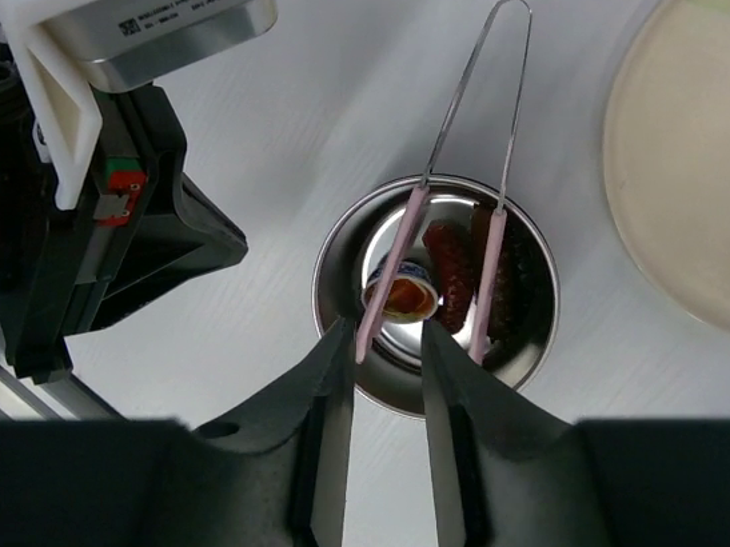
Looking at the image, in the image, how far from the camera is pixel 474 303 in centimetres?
27.8

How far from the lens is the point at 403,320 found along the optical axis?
0.954ft

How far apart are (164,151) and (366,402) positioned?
0.23 m

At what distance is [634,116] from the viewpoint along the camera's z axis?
26.0cm

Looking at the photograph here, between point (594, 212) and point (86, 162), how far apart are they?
0.25 m

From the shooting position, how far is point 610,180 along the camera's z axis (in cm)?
26.5

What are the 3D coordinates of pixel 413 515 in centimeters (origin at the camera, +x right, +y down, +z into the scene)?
(3.1, 15.4, 33.3)

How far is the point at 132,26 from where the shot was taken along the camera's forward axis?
0.10 metres

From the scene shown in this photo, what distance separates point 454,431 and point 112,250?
0.364 ft

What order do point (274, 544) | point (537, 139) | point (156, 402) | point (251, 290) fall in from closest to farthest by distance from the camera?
point (274, 544), point (537, 139), point (251, 290), point (156, 402)

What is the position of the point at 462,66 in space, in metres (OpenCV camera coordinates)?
(0.054, -0.115, 0.284)

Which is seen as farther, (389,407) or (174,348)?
(174,348)

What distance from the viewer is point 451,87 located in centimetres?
28.7

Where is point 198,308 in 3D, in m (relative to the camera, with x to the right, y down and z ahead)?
(-0.109, 0.023, 0.348)

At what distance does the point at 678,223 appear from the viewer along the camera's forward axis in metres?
0.26

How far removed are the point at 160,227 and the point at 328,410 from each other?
0.401ft

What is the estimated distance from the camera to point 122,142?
128 mm

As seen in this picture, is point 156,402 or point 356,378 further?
point 156,402

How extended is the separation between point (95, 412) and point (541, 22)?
38.6cm

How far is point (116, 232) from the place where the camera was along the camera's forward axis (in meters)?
0.14

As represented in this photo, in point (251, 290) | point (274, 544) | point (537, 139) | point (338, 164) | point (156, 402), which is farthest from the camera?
point (156, 402)

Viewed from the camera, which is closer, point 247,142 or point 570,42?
point 570,42

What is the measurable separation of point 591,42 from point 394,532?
12.42 inches
